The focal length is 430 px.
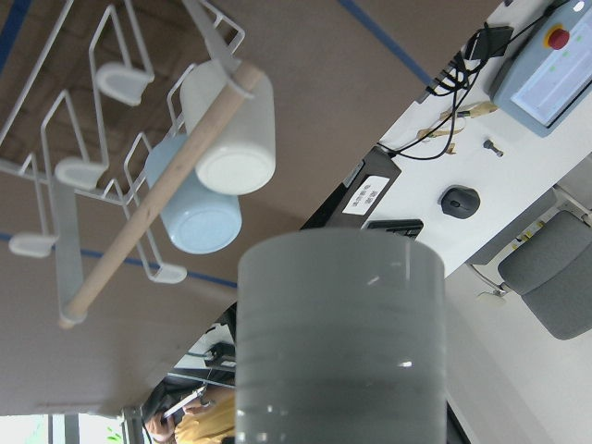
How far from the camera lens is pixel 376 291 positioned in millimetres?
121

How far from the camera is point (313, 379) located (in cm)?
11.6

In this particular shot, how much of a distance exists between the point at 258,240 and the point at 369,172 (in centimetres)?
20.0

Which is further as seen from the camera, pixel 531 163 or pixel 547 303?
pixel 547 303

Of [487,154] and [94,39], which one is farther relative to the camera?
[487,154]

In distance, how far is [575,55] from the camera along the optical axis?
0.70 meters

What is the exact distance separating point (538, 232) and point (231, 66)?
203.4cm

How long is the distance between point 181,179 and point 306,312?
0.17m

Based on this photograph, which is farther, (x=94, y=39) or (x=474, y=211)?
(x=474, y=211)

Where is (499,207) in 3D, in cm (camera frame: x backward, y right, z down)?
(-101.7, 48.3, -3.1)

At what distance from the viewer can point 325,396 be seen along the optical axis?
114mm

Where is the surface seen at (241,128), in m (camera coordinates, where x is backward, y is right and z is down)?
(-0.287, -0.037, -0.062)

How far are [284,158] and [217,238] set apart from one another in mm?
212

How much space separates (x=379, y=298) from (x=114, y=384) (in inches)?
29.65

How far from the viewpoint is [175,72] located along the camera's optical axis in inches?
15.65

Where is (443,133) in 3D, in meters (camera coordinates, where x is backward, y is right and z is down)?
(-0.751, 0.257, -0.153)

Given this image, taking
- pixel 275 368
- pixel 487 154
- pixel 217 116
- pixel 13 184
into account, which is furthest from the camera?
pixel 487 154

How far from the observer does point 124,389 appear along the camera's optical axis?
76.4cm

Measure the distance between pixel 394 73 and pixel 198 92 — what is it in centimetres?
27.9

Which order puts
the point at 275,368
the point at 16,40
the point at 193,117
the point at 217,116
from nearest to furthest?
the point at 275,368
the point at 217,116
the point at 193,117
the point at 16,40

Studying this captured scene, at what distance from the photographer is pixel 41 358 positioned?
24.34 inches

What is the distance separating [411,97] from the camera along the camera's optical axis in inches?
20.98

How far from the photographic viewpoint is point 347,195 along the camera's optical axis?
67.7 cm
